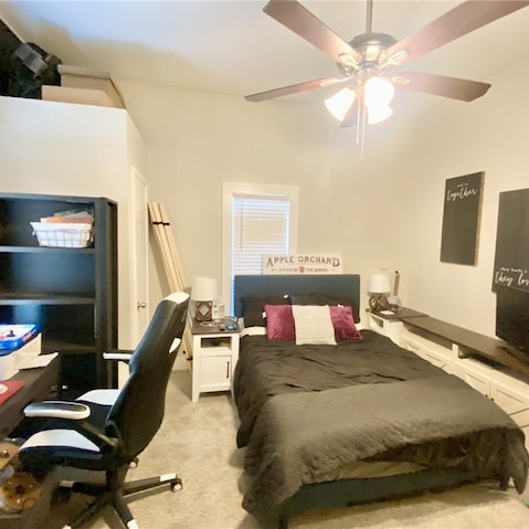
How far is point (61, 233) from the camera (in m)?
2.037
